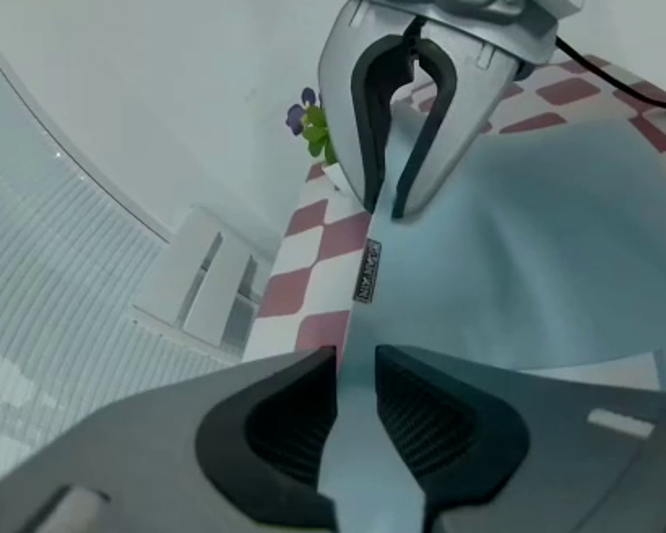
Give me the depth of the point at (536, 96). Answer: I'd estimate 22.2 cm.
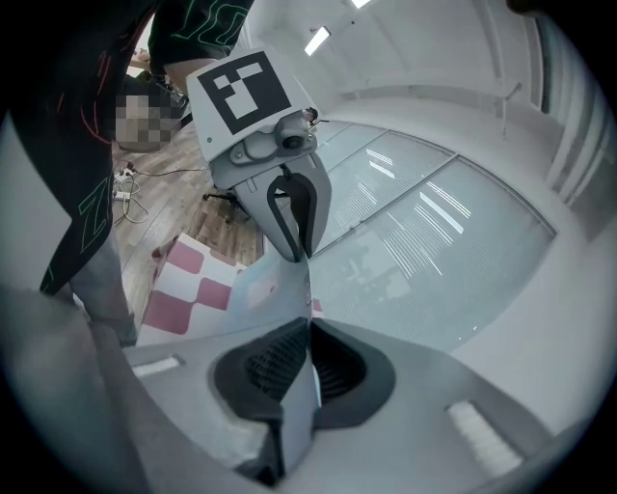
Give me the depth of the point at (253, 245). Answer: I'd estimate 176.1 cm.
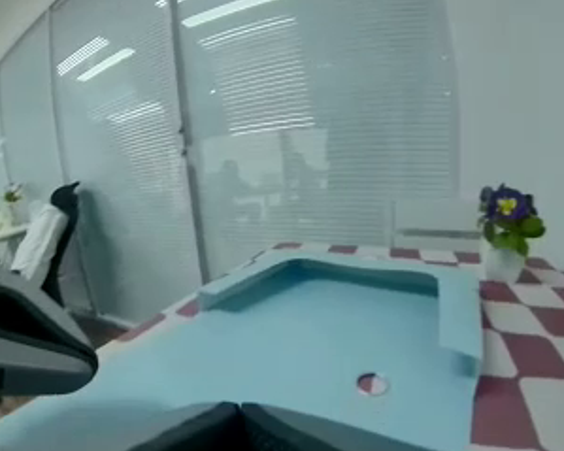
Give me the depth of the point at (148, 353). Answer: I'd estimate 26.8 cm.
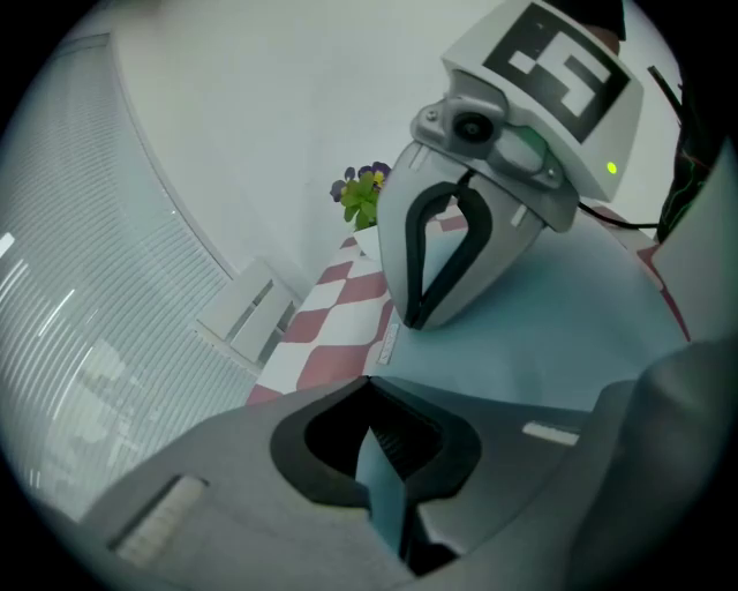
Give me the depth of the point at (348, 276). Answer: I'd estimate 31.8 cm.
